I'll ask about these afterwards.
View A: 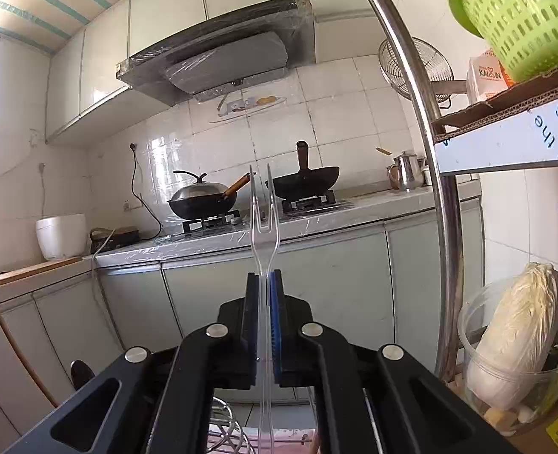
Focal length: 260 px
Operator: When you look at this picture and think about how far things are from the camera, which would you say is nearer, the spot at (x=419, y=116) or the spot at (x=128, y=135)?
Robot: spot at (x=419, y=116)
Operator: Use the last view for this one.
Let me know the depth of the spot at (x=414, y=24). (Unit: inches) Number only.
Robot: 27.8
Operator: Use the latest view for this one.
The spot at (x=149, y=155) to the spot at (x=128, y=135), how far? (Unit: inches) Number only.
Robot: 9.7
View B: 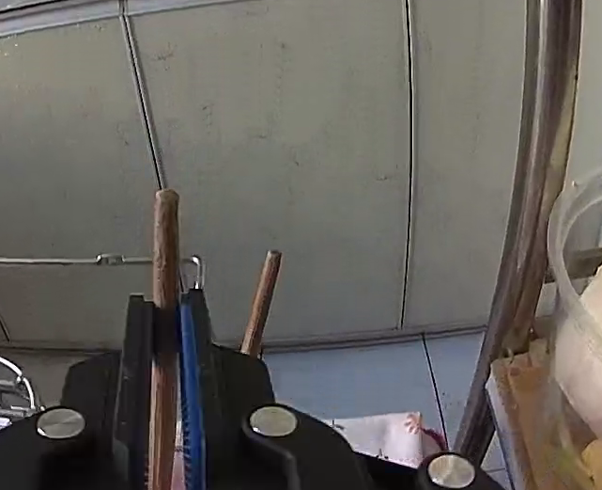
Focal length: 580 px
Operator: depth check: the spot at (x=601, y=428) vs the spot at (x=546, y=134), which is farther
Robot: spot at (x=546, y=134)
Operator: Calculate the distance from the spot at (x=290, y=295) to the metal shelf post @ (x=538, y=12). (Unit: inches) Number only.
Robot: 30.4
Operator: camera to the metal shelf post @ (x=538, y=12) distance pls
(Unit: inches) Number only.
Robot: 12.2
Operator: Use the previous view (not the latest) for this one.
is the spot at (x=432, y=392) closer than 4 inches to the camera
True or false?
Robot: true
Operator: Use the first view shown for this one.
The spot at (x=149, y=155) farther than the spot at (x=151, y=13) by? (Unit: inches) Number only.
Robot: 20.8
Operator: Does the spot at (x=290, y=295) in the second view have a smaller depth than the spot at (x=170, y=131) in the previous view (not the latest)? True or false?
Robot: true
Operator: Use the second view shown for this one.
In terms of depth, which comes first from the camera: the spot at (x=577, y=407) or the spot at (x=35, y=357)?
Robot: spot at (x=577, y=407)
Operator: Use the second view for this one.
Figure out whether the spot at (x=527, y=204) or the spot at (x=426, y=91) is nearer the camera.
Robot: spot at (x=527, y=204)
